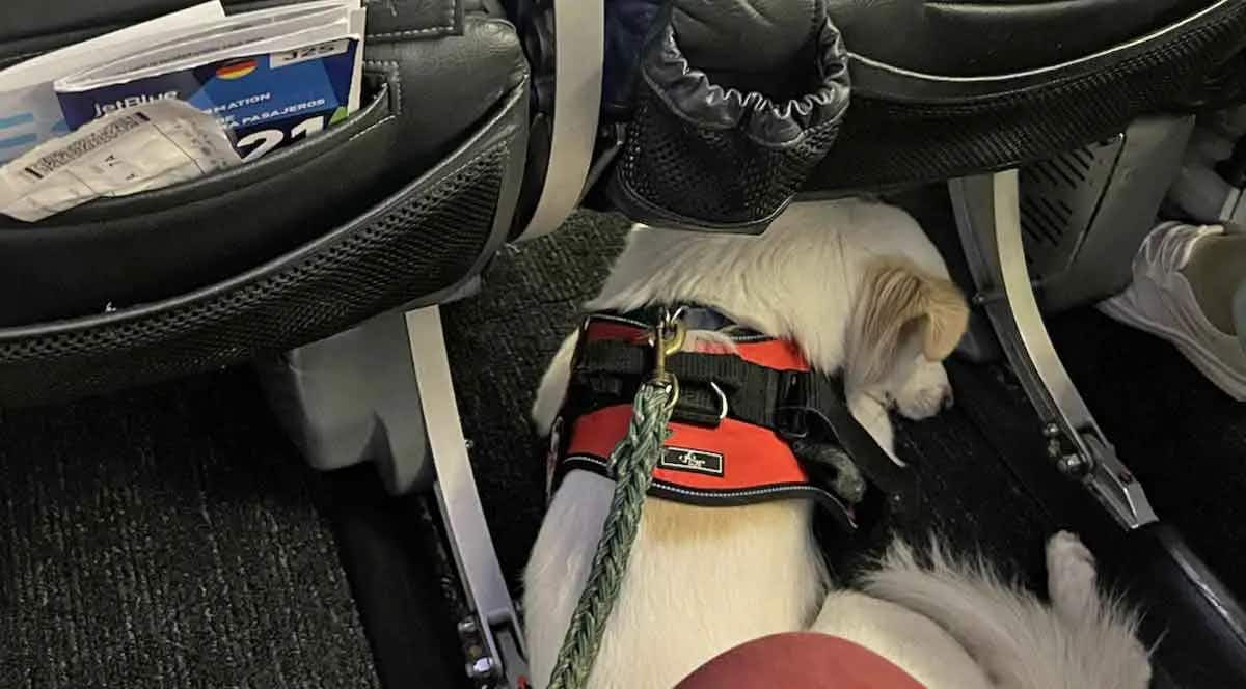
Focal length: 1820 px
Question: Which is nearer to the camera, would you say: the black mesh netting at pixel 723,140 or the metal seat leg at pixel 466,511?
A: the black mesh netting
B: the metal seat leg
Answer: A

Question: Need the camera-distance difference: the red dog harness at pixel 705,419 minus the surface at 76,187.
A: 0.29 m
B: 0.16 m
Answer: A

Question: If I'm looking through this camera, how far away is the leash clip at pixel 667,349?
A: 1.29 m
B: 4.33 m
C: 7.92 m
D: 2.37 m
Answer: A

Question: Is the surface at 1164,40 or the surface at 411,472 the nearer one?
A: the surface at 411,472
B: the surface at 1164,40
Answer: B

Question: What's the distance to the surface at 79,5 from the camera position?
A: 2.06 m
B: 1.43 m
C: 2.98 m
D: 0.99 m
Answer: D

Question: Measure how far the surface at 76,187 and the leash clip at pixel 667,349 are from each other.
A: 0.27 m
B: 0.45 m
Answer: B

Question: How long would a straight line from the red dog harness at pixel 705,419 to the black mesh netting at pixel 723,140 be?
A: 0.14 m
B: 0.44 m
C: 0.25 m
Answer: C

